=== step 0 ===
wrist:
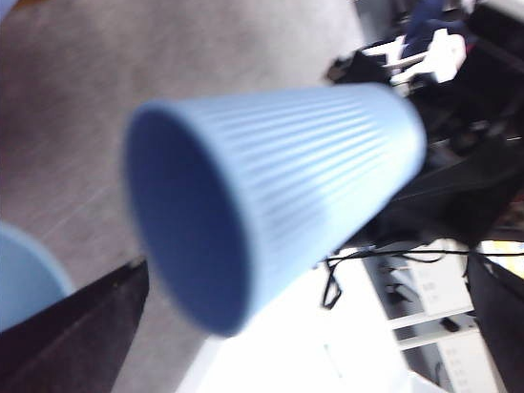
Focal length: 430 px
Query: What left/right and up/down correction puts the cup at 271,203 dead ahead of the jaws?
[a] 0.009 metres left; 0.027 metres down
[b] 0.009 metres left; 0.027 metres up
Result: [b]
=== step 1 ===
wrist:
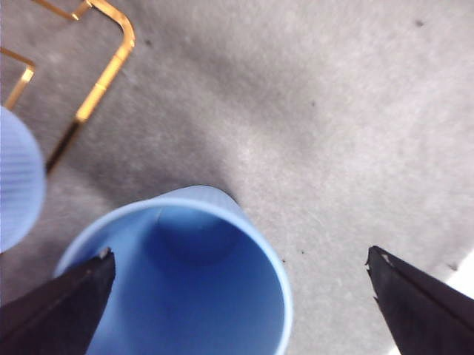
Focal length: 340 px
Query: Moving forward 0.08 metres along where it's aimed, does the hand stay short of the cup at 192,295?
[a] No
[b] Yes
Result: [a]
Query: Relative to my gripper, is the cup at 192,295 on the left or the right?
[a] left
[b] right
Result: [a]
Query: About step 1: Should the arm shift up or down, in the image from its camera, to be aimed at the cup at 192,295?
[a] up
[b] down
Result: [b]
